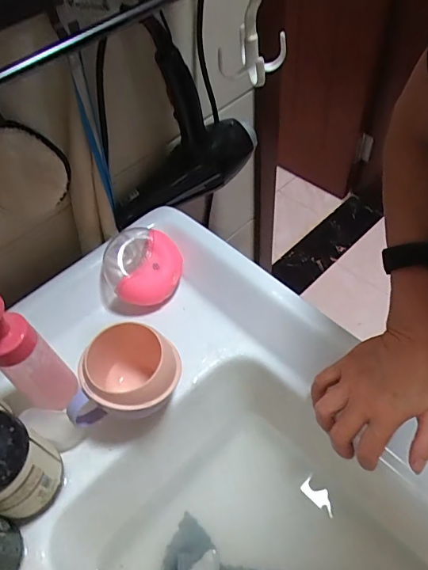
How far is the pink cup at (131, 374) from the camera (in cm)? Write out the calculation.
Opposite edges: (77, 374), (181, 374)
Physical span ≈ 10.9 cm
Span in the image = 181 - 77 = 104 px
Focal length ≈ 440 px
Distance = focal length · physical span / span in the image = 440 · 10.9 / 104 = 46.1 cm
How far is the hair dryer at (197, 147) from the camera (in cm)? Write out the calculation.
Opposite edges: (152, 17), (122, 229)
Physical span ≈ 29.2 cm
Span in the image = √((152 - 122)² + (229 - 17)²) = 214 px
Distance = focal length · physical span / span in the image = 440 · 29.2 / 214 = 60.0 cm
